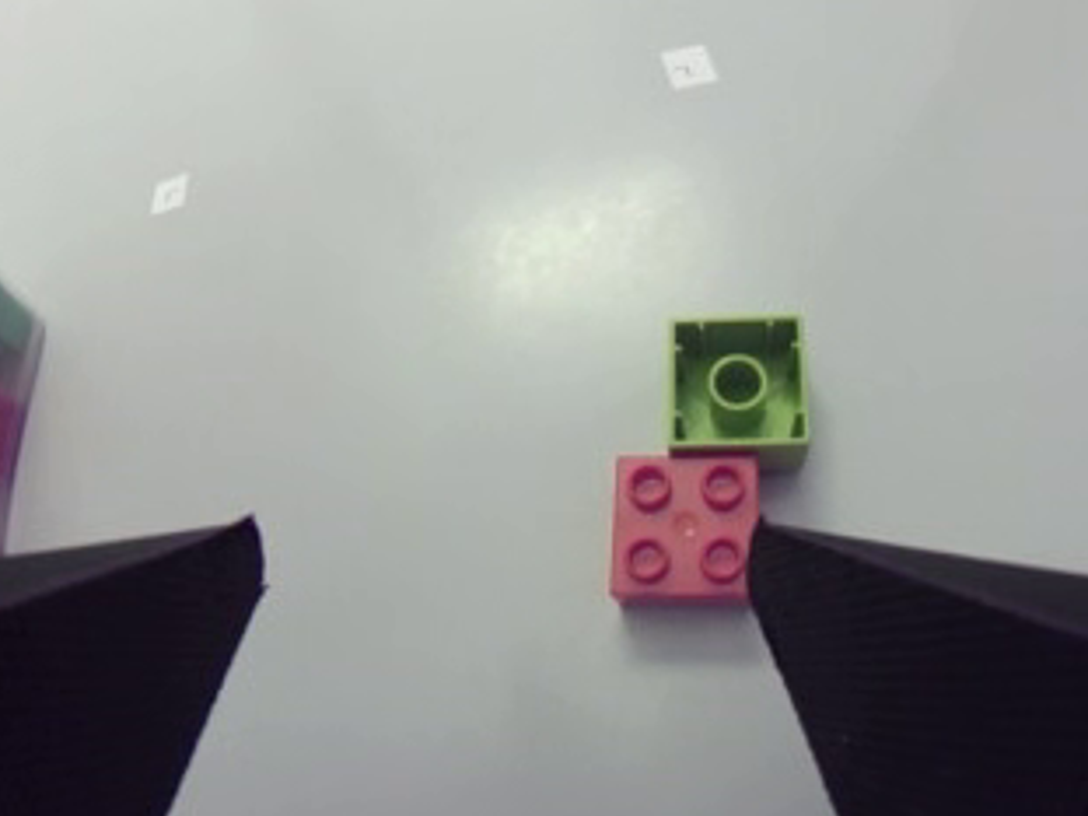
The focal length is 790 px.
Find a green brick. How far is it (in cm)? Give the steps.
Location: (732, 355)
Edges: (673, 392), (806, 392)
Apparent span = 806 - 673 = 133 px
Actual span ~ 3.2 cm
Distance = focal length * actual span / apparent span = 790 * 3.2 / 133 = 19.0 cm
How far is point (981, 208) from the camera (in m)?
0.196
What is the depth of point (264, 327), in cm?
24.1
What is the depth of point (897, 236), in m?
0.200
